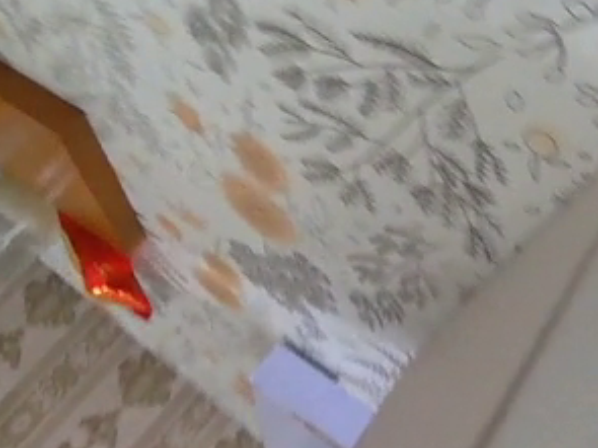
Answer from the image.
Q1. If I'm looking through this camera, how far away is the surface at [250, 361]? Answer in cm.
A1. 57.4

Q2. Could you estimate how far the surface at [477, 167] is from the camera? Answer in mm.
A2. 224

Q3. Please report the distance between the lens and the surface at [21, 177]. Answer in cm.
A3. 51.9

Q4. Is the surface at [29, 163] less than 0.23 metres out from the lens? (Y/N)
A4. N

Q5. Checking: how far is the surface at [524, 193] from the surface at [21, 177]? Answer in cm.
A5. 38.5

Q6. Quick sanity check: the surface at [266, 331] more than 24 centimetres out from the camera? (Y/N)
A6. Y

